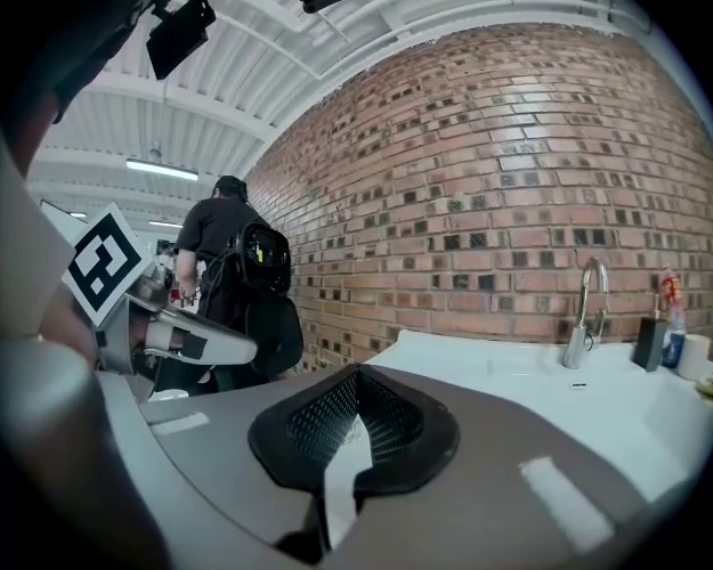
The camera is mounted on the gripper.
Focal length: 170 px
[request] How much further from the camera does pixel <305, 316> appear to be than pixel <484, 341>?
Options: 0.313 m | 0.769 m | 0.491 m | 0.200 m
[reply] 0.491 m
[request] How much further from the camera does pixel <442, 177> appear to be than pixel <495, 262>?
Options: 0.039 m | 0.082 m
[reply] 0.082 m
[request] How much further from the camera does pixel <269, 196> appear to be than pixel <400, 300>?
Options: 0.687 m | 0.479 m
[reply] 0.687 m
[request] distance camera pixel <403, 273>
Options: 0.576 m | 0.268 m | 1.239 m
[reply] 0.576 m
